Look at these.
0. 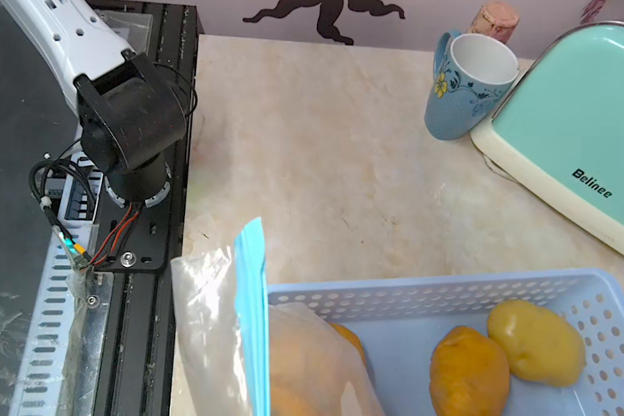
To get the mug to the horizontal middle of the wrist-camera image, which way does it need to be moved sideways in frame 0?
Left
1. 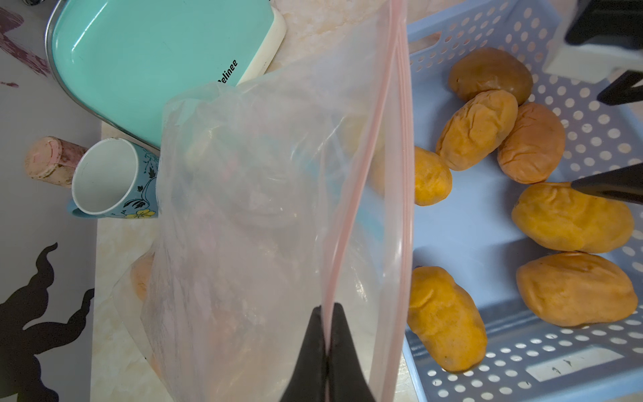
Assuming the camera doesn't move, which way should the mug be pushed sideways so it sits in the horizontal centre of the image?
Right
